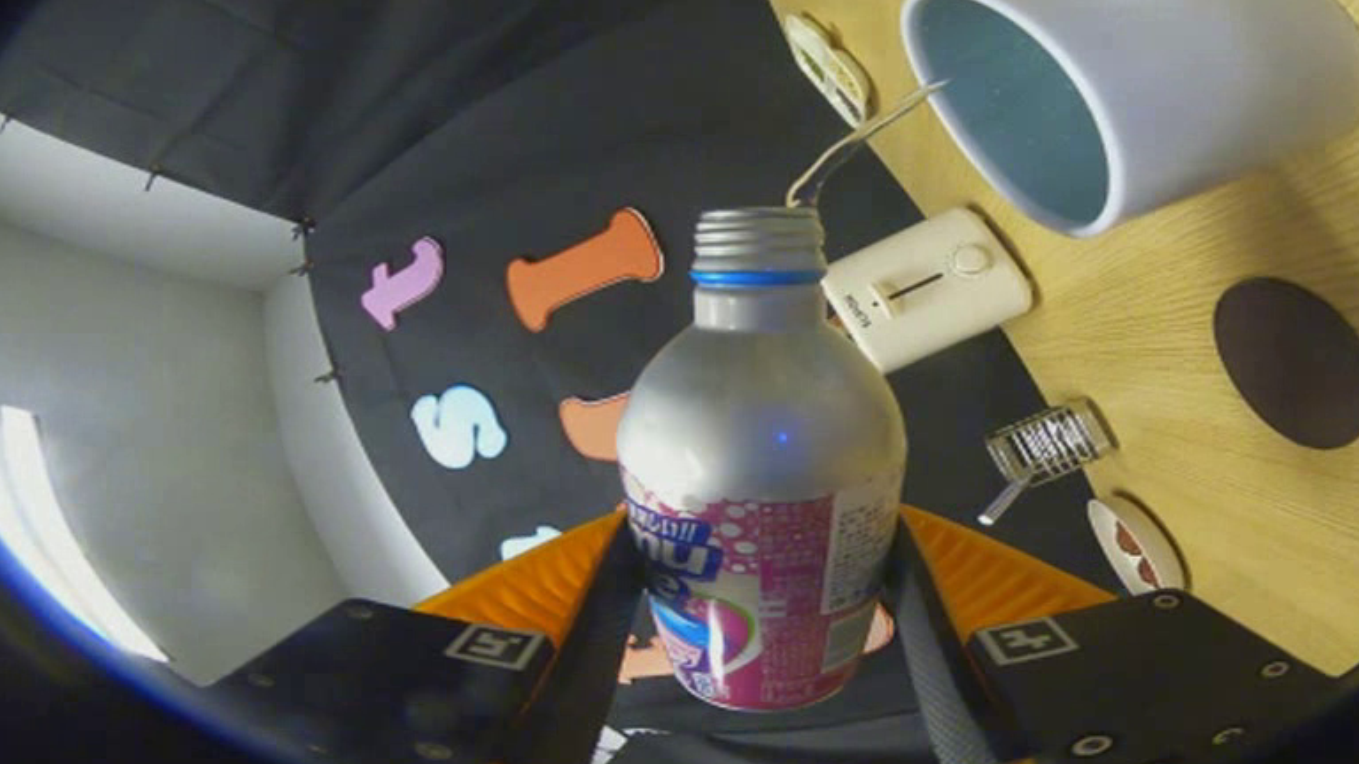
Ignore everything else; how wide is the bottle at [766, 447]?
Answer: approximately 5.7 cm
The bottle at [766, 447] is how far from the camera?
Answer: approximately 10.0 cm
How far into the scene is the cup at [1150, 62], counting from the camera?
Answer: approximately 7.2 cm
